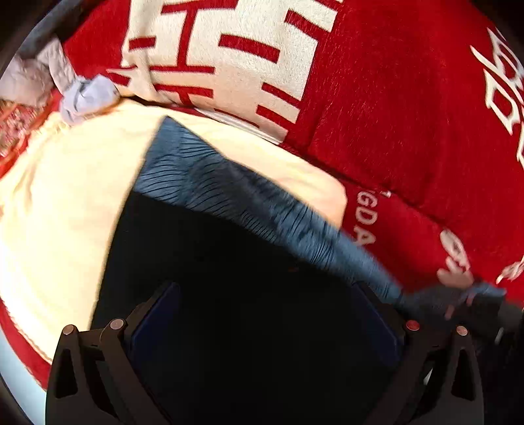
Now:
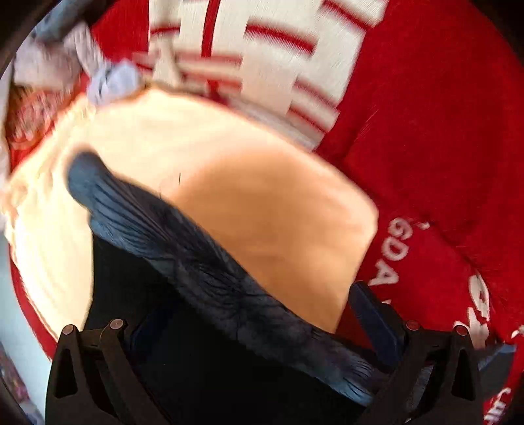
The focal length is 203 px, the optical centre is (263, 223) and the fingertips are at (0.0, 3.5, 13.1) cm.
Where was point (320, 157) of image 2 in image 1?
[286, 149]
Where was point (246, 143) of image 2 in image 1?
[221, 144]
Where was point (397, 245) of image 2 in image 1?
[367, 212]
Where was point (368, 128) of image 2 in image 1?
[326, 118]
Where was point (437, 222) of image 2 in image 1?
[397, 190]
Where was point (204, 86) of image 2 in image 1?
[178, 97]
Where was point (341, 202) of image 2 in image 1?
[311, 182]
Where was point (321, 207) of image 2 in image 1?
[295, 188]
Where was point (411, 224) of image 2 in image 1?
[375, 195]
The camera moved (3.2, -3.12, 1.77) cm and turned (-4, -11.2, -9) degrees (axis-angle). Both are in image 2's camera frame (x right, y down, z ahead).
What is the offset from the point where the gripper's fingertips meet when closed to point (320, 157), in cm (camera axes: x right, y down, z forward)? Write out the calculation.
Match in image 1: (286, 149)
Lens distortion: too large to triangulate
Estimated depth ≈ 23.8 cm
Right of the camera ≈ 7.1 cm
Down from the camera ≈ -8.3 cm
Offset = (right, down, depth) - fingertips = (7.1, -8.3, 23.8) - (0.0, 3.5, 13.1) = (7.1, -11.8, 10.7) cm
If I closed now, would that point be between the fingertips? no
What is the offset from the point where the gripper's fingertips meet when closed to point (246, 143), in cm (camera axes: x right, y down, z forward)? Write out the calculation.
Match in image 1: (221, 144)
Lens distortion: small
Without the rotation = (221, 144) rotated by (4, 11.2, 9) degrees = (275, 126)
Disparity in x = 275 - 246 = 29 px
Pixels from centre = 275 - 263 = 12 px
Depth = (focal length · move right - pixels from centre · move ahead) / disparity = (203 · 3.2 - 12 · 1.77) / 29 = (649.6 - 21.24) / 29 = 628.36 / 29 = 21.7 cm
Right of the camera ≈ -2.0 cm
Down from the camera ≈ -9.1 cm
Offset = (right, down, depth) - fingertips = (-2.0, -9.1, 21.7) - (0.0, 3.5, 13.1) = (-2.0, -12.6, 8.6) cm
If I closed now, would that point be between the fingertips? no
